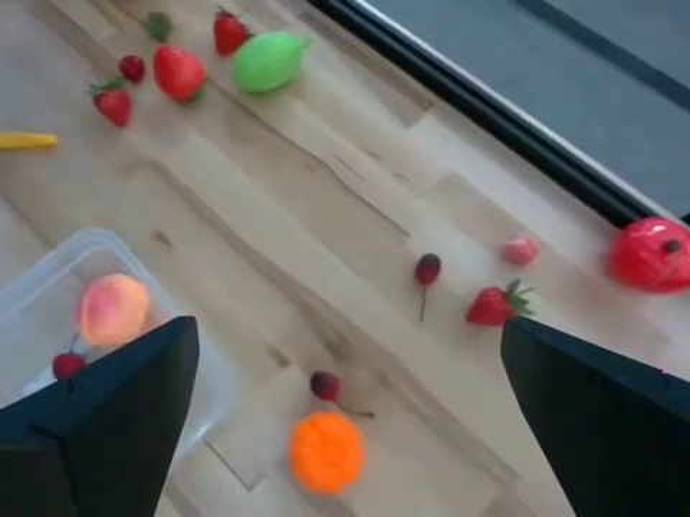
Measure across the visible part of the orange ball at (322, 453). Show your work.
Real span ≈ 4.9 cm
Edges: (289, 453), (362, 453)
Span in pixels = 362 - 289 = 73 px
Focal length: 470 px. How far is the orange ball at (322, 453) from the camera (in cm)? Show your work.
Depth = focal length * real span / span in pixels = 470 * 4.9 / 73 = 31.5 cm
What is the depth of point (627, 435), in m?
0.072
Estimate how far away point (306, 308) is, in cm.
38.1
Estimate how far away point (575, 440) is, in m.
0.083
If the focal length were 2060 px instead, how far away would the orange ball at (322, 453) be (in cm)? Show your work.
Depth = focal length * real span / span in pixels = 2060 * 4.9 / 73 = 138.3 cm
